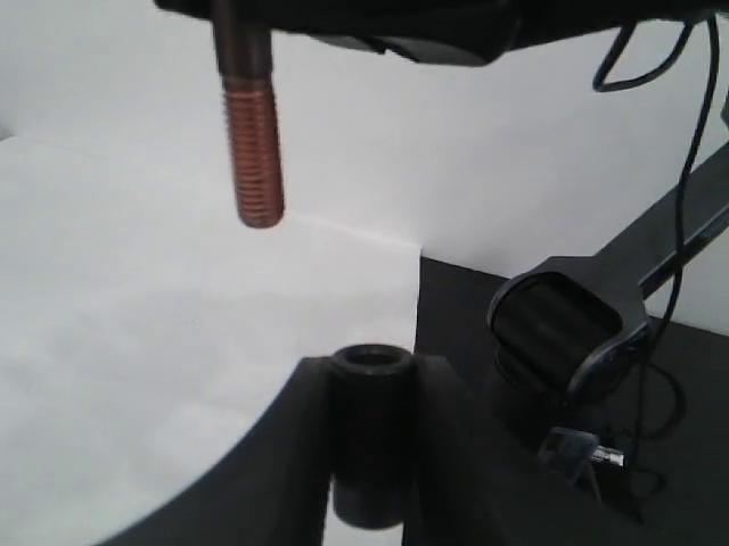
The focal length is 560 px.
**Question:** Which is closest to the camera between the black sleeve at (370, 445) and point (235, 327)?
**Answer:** black sleeve at (370, 445)

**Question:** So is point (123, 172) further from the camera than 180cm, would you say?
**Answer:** No

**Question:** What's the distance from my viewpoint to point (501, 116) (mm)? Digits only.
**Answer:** 663

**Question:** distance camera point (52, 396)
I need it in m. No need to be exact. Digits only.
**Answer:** 0.43

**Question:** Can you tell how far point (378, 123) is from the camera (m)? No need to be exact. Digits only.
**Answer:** 0.69

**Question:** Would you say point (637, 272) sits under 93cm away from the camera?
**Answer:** Yes

